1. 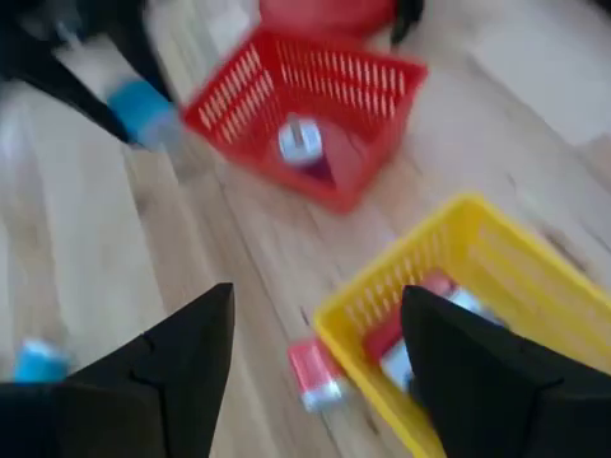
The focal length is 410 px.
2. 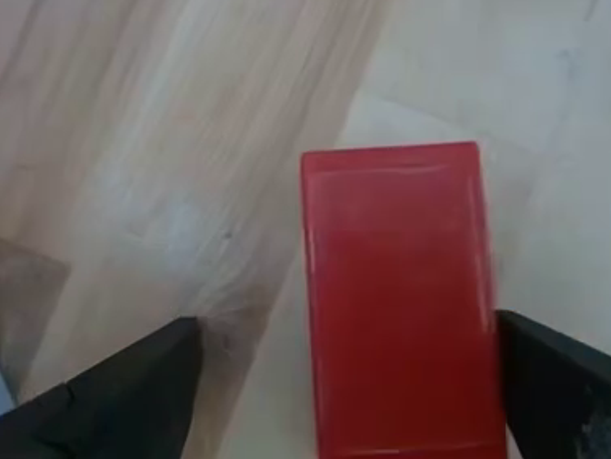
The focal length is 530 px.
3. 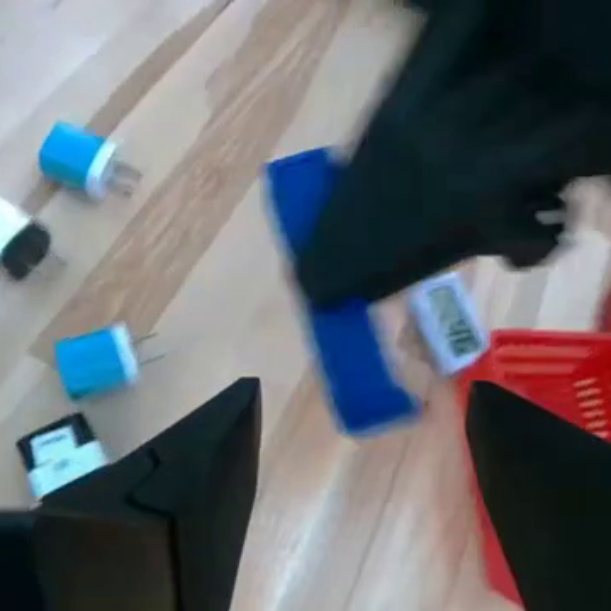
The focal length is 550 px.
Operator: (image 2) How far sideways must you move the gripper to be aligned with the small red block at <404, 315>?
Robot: right: 0.3 inches
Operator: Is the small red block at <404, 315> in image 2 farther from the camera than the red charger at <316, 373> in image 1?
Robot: no
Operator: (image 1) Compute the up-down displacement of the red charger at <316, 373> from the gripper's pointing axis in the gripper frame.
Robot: down: 4.0 inches
